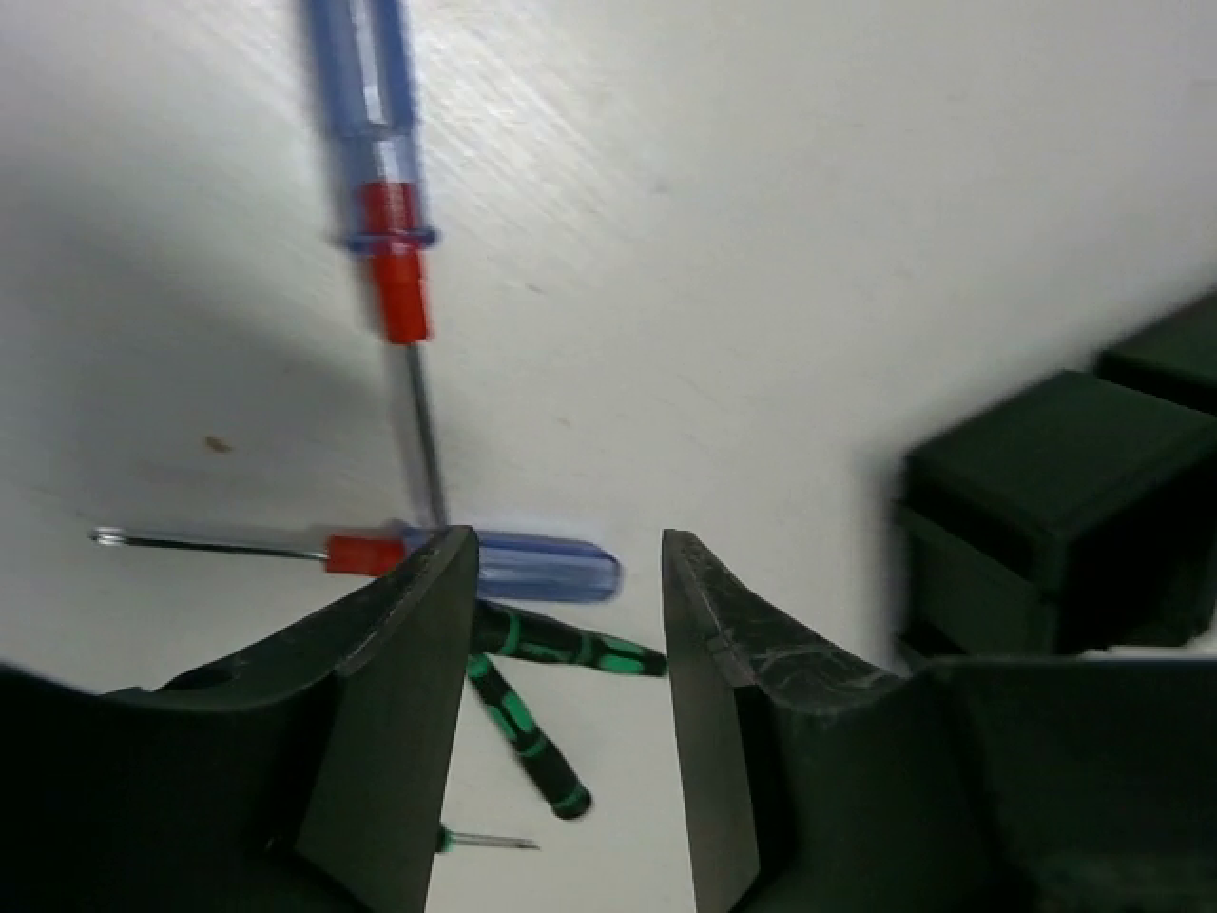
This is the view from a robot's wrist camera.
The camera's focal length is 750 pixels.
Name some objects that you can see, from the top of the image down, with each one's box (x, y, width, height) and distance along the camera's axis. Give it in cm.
1. blue screwdriver: [302, 0, 147, 527], 17.8 cm
2. dark green plastic box: [898, 373, 319, 281], 26.4 cm
3. blue screwdriver: [91, 527, 531, 76], 25.7 cm
4. green black screwdriver: [472, 599, 195, 78], 26.0 cm
5. green black screwdriver: [466, 652, 127, 168], 29.8 cm

